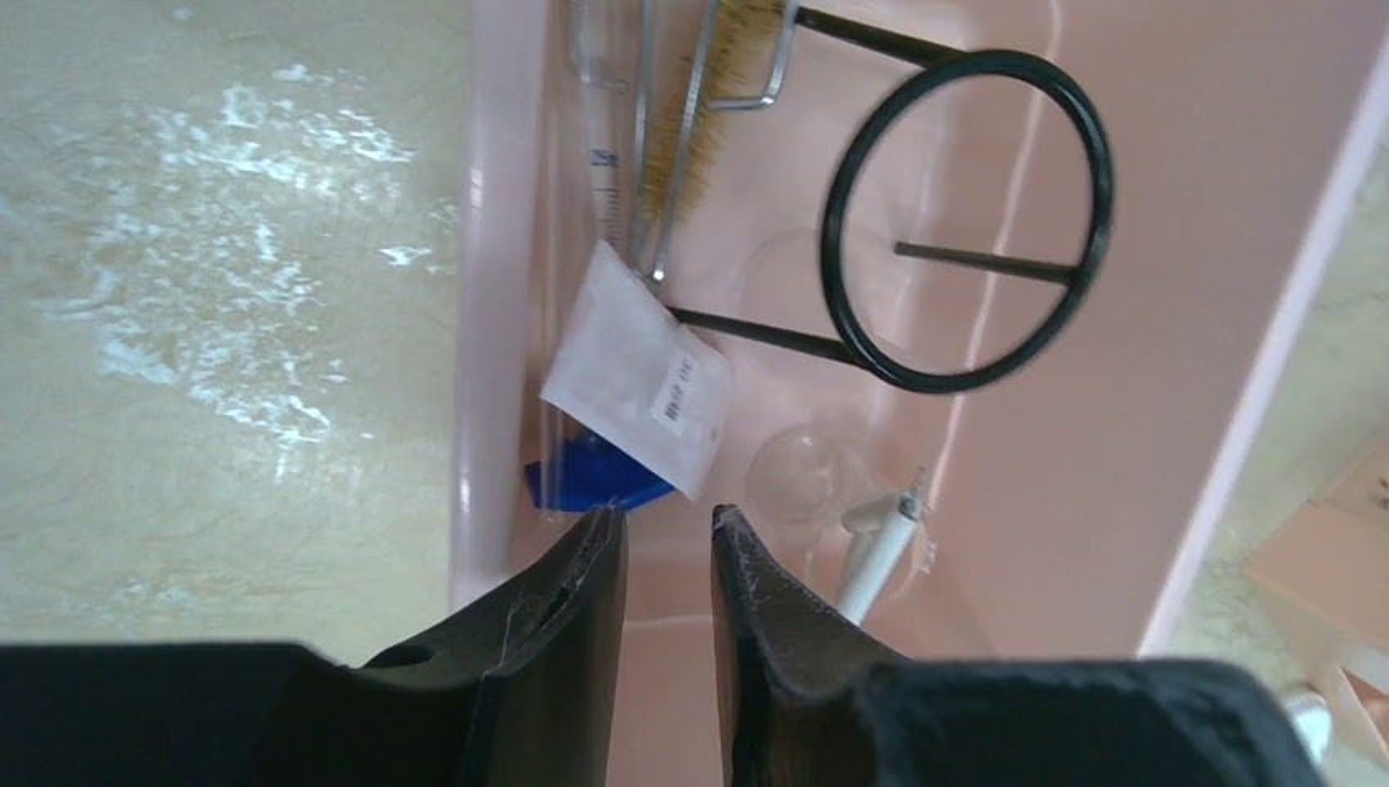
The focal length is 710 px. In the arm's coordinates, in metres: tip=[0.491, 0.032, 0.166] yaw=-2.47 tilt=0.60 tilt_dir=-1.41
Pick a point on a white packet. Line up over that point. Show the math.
White packet: pixel (639, 369)
Where the gripper would land: (596, 400)
Offset right in the picture ≈ 0.018 m
Offset up in the picture ≈ 0.005 m
Picture right, in the arm's axes = (cos(yaw), sin(yaw)) = (cos(-2.47), sin(-2.47)) = (-0.783, -0.622)
Picture up, in the arm's axes = (-sin(yaw), cos(yaw)) = (0.622, -0.783)
Move = offset right × picture right + offset up × picture up = 0.018 × (-0.783, -0.622) + 0.005 × (0.622, -0.783) = (-0.011, -0.015) m
Target = tip + move = (0.491, 0.032) + (-0.011, -0.015) = (0.480, 0.017) m
Length of the move = √((-0.011)² + (-0.015)²) = 0.019 m
Lined up to begin with (within 0.02 m)? 0.019 < 0.02, so yes
